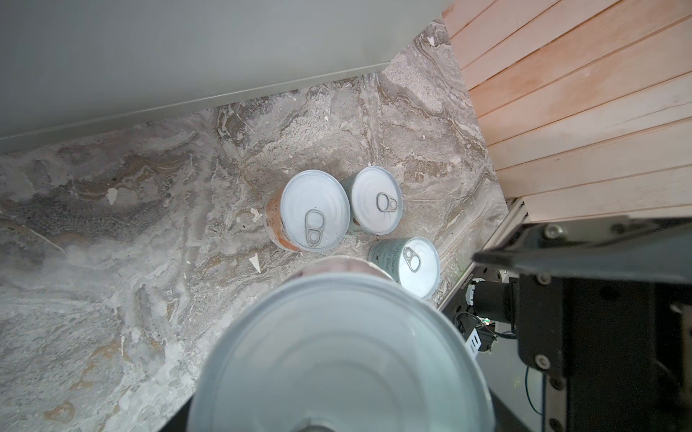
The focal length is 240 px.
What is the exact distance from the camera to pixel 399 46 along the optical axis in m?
0.335

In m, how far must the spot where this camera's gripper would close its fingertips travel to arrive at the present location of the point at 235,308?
0.186

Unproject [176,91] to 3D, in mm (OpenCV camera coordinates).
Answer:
(-135, -102, 201)

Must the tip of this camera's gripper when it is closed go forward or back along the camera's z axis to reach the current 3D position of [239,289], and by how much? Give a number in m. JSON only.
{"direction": "forward", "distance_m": 0.155}

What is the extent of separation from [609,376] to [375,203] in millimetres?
205

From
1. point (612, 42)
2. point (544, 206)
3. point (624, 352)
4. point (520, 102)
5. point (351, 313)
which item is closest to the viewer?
point (351, 313)

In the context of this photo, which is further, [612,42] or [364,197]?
[612,42]

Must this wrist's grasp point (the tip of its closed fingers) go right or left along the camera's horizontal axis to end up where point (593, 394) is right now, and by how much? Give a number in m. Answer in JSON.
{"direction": "right", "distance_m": 0.119}

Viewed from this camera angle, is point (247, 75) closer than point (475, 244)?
Yes

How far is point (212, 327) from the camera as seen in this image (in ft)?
0.768

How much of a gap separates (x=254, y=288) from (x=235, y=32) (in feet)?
0.688

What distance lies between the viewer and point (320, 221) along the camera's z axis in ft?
0.783

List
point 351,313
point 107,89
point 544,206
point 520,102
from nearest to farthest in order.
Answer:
point 351,313 < point 107,89 < point 520,102 < point 544,206

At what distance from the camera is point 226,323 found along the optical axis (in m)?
0.240

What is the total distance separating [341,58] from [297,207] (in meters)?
0.182

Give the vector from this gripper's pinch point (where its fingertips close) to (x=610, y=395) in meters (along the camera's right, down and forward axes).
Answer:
(0.122, 0.021, 0.013)

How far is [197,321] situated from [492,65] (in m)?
0.700

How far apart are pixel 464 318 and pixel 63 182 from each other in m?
0.535

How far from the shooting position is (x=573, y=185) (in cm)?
53.2

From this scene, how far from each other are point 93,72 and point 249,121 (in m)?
0.133

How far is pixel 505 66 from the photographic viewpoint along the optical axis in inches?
20.56

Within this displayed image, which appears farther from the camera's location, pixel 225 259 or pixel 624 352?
pixel 225 259

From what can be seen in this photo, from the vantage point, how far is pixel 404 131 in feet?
1.323

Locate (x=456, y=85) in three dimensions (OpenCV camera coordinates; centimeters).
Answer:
(24.4, -26.5, 50.1)

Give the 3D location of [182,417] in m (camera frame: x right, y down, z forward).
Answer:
(-0.039, 0.046, 0.061)

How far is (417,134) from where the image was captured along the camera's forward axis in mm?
421

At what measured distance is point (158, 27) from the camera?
0.461 ft
